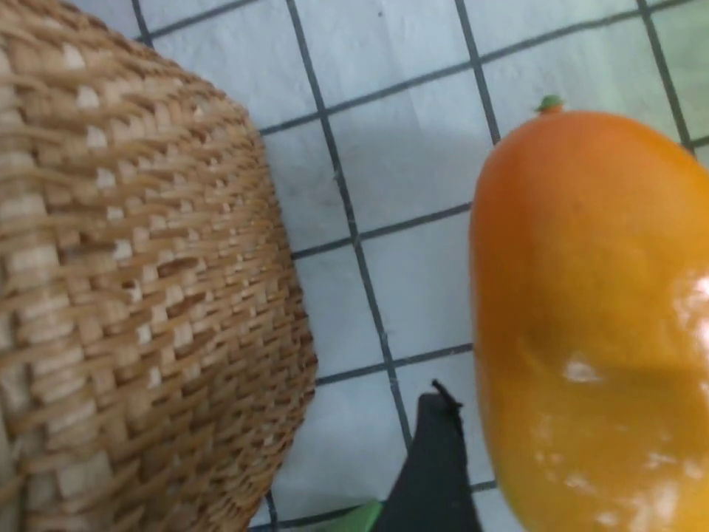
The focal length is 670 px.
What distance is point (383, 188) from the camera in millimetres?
210

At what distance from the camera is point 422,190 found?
20.8cm

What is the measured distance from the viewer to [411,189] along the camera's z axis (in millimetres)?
209

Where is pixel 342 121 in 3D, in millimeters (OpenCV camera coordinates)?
(-4, -46, 214)

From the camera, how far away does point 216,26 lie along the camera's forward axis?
0.224 m

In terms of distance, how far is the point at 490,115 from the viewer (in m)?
0.204

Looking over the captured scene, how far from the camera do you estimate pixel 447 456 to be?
0.093 metres

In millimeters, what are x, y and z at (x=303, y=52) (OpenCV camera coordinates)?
(-17, -69, 217)

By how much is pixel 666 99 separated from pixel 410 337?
4.03 inches

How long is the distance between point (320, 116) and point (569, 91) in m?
0.077

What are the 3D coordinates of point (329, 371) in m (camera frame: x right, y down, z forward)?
(-0.008, 0.034, 0.213)

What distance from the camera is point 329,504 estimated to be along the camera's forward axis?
0.212 meters

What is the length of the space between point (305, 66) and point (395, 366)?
101 mm

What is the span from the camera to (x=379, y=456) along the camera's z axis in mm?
209

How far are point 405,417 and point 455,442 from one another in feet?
0.370

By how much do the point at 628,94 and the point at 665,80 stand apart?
1.1 cm

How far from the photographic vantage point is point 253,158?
0.657 ft

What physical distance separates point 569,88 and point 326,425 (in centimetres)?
12.8
